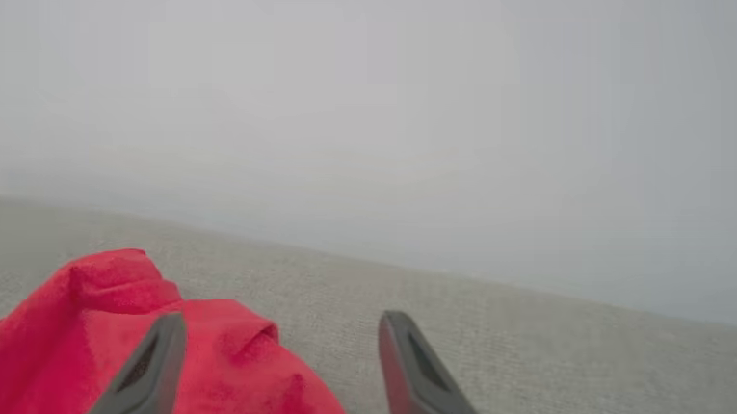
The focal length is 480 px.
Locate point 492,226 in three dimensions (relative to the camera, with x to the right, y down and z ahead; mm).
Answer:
(117, 21, 492)

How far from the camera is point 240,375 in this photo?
206 millimetres

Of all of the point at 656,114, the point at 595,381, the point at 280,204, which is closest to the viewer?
the point at 595,381

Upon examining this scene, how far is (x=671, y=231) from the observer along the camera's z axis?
1.532 ft

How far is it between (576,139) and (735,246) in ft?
0.57

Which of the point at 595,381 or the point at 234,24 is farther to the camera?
the point at 234,24

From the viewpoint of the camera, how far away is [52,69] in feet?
1.51

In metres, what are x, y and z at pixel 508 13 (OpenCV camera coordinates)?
(0.099, -0.141, 0.386)

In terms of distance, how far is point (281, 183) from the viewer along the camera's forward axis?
500mm

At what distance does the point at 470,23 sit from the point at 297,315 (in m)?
0.26

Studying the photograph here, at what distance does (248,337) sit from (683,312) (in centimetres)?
46.3

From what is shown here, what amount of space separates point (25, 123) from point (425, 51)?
46.0 centimetres

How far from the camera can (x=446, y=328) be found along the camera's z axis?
32.9 cm

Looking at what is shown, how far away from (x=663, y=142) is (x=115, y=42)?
0.48m

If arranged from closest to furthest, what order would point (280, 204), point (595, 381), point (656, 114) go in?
point (595, 381) → point (656, 114) → point (280, 204)

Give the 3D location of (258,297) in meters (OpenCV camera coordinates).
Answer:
(-0.079, 0.067, 0.337)

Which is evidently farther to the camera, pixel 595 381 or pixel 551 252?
pixel 551 252

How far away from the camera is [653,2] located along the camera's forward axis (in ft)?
1.22

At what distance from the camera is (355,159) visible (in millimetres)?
473

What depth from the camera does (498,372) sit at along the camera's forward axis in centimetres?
30.3

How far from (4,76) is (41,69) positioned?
0.06 meters

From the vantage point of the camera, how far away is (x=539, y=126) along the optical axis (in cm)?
43.1
